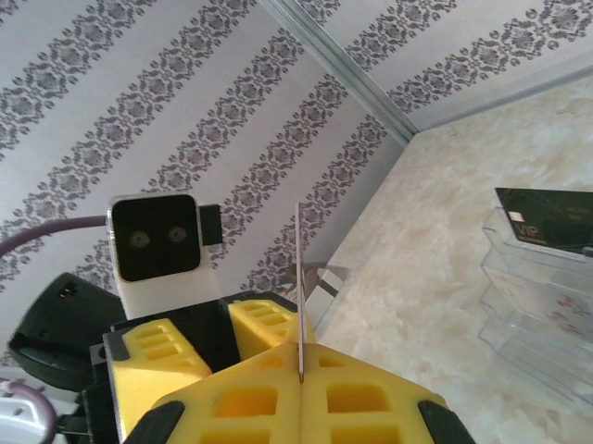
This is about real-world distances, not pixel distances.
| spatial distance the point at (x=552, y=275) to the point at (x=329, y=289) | 0.40 m |
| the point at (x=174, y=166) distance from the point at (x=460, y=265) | 0.53 m |
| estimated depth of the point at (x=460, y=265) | 0.45 m |
